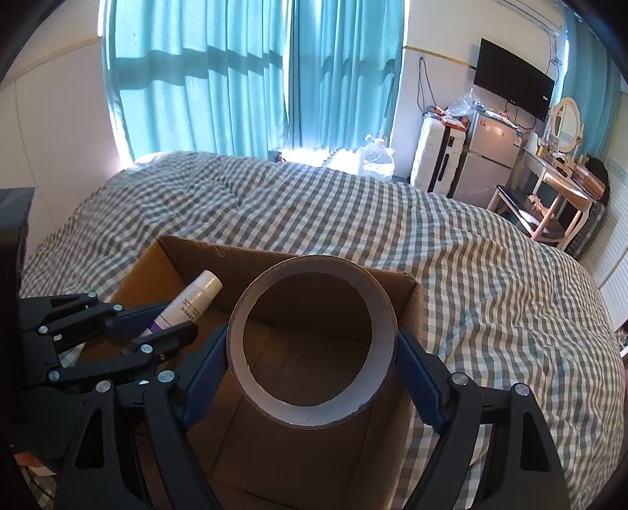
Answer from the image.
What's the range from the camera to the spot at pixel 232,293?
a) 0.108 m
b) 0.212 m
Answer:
b
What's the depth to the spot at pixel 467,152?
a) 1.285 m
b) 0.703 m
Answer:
a
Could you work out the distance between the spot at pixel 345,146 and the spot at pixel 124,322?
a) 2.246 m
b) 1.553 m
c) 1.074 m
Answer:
a
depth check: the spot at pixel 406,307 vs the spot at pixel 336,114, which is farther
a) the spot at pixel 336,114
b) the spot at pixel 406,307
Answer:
a
